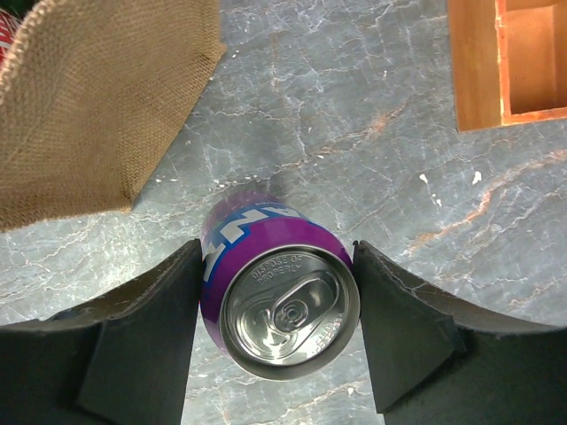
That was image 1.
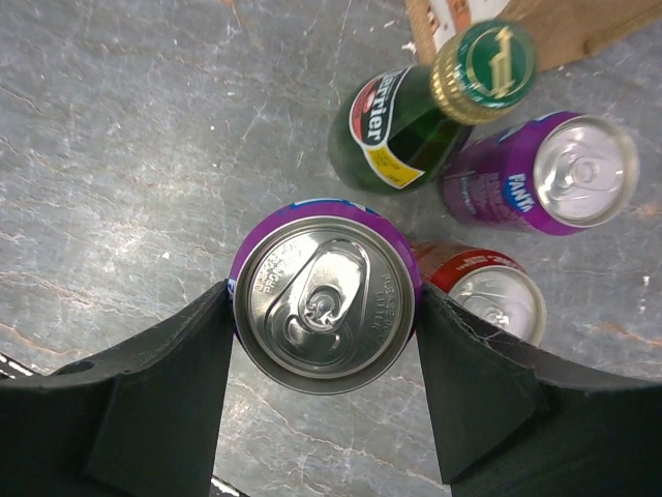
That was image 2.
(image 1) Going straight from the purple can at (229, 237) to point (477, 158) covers 237 mm.
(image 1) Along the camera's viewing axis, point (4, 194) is 115 mm out.
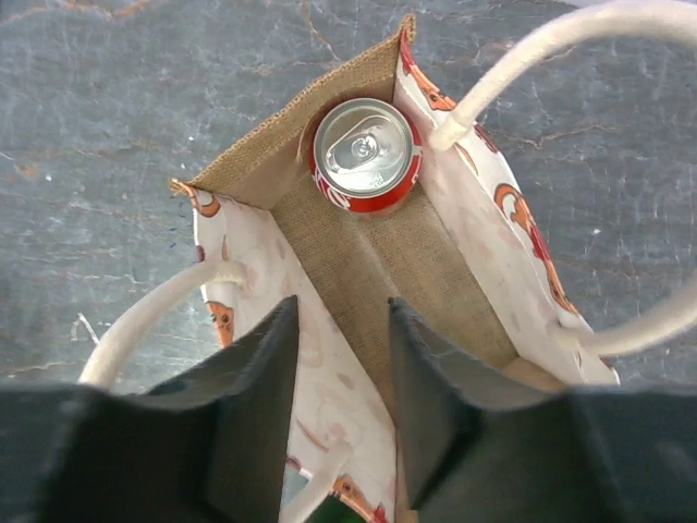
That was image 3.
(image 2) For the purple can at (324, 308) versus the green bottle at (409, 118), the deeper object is the green bottle.
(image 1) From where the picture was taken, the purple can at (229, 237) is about 133 mm away.
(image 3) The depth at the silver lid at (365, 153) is 227 mm.
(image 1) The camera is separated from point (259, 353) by 125 mm.
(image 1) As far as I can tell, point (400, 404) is 92 mm from the camera.
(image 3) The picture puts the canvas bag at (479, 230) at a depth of 262 mm.
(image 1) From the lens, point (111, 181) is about 206 mm away.
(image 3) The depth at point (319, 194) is 344 mm.
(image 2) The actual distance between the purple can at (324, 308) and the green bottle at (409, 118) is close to 83 mm.
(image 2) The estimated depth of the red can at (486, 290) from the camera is 194 mm.
